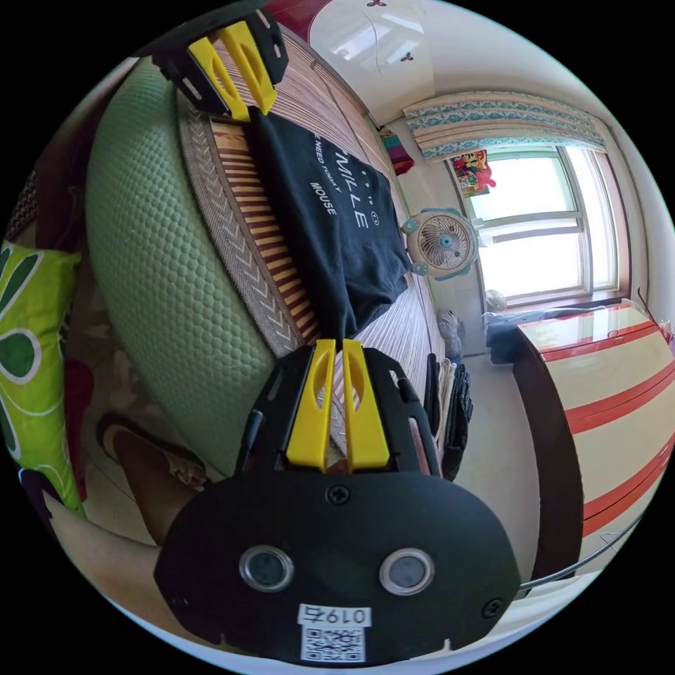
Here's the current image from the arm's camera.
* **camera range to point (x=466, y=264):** 106.9 cm
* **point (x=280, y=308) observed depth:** 22.6 cm
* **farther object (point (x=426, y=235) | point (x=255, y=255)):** point (x=426, y=235)
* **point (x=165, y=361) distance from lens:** 16.2 cm
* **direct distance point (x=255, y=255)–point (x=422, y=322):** 102.2 cm
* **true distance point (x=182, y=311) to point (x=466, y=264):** 140.5 cm
